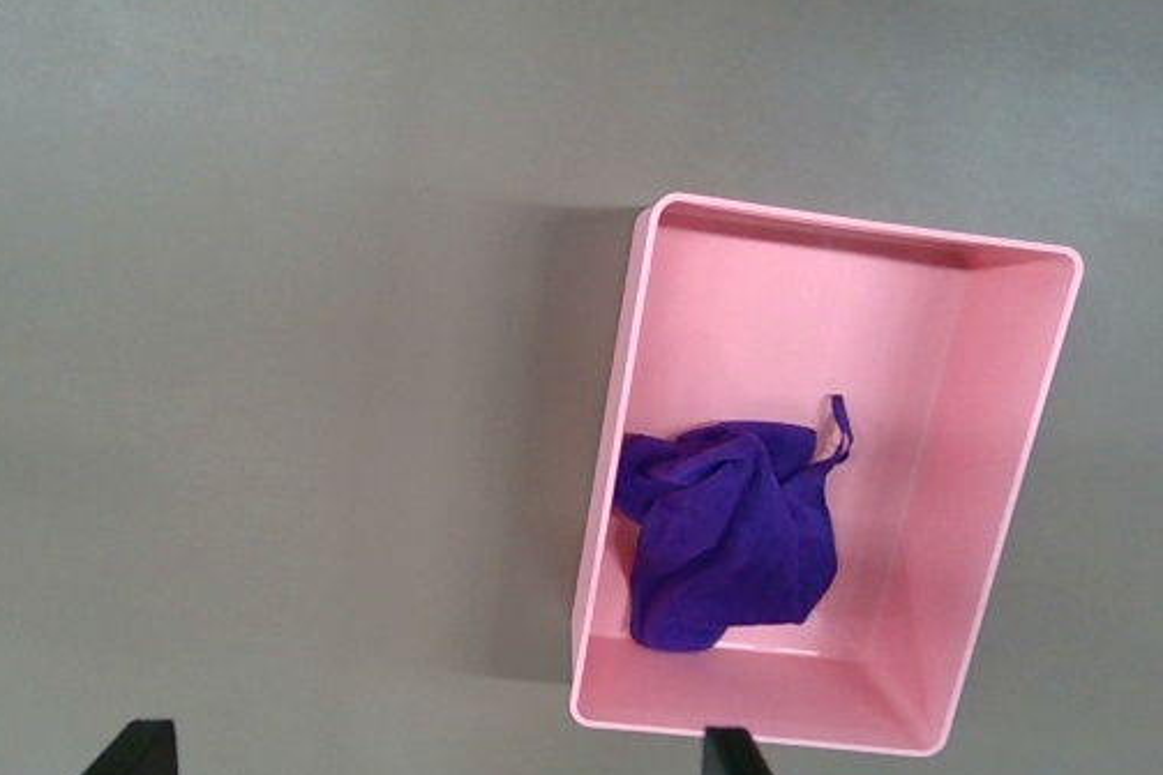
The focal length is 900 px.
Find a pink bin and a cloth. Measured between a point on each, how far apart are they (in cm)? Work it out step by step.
Pink bin: at (965, 464), depth ≈ 56.4 cm
Cloth: at (723, 533), depth ≈ 58.6 cm
Gap in the image plane ≈ 15.6 cm
Depth gap = 58.6 - 56.4 = 2.2 cm
Distance = √(gap in the image plane² + depth gap²) = √(15.6² + 2.2²) = 15.8 cm
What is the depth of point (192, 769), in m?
0.66
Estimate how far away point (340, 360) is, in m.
0.58
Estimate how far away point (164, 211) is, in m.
0.56
